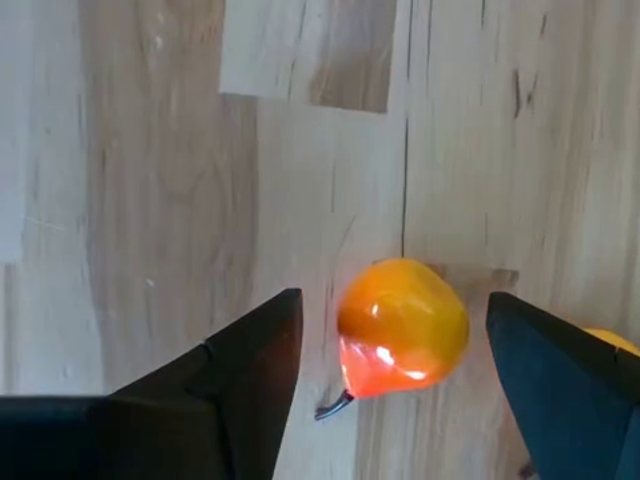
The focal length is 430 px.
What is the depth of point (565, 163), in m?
0.123
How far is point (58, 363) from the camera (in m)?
0.106
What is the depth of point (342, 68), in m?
0.111
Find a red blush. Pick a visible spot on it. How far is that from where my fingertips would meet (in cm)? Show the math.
Where the fingertips would meet: pixel (398, 318), depth ≈ 11.0 cm
Red blush: pixel (401, 328), depth ≈ 9.4 cm
Ahead = object depth - fingertip depth = 9.4 - 11.0 = -1.6 cm
Right of the fingertips ≈ -0.1 cm
Down from the fingertips ≈ -0.1 cm
Distance = √(ahead² + right² + down²) = √((-1.6)² + (-0.1)² + (-0.1)²) = 1.6 cm
